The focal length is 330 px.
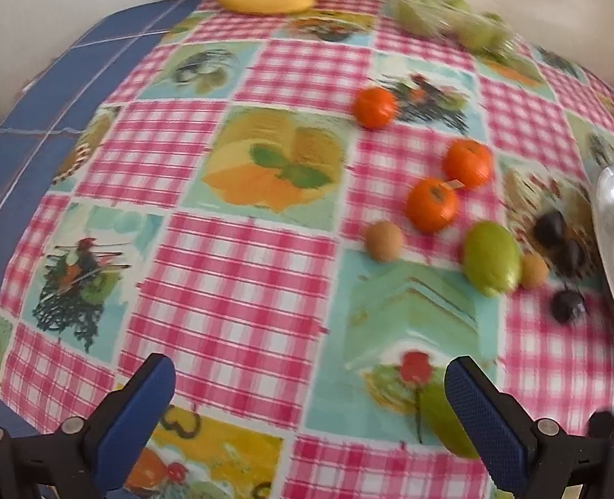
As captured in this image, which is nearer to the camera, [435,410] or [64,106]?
[435,410]

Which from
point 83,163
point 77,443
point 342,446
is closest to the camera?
point 77,443

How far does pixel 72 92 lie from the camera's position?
330mm

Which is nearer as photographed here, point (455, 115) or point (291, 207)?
point (291, 207)

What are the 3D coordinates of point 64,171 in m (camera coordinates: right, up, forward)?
(-0.249, 0.082, 0.260)

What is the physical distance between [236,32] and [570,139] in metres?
0.430

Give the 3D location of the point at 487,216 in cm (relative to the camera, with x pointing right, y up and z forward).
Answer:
(13.9, 2.6, 22.3)

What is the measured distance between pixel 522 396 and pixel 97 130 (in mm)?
449

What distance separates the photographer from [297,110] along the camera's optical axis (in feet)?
0.895

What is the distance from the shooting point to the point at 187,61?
0.325 meters

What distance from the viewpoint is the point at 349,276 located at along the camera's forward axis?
0.204 m

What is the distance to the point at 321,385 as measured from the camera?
17.5 centimetres

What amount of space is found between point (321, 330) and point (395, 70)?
278mm

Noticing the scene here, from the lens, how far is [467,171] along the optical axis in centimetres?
20.9

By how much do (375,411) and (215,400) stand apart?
0.093 metres

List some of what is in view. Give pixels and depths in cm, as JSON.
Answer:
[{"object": "green guava", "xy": [490, 259], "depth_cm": 17.4}]

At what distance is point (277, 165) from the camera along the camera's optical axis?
246mm

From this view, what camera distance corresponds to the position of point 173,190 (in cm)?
23.9
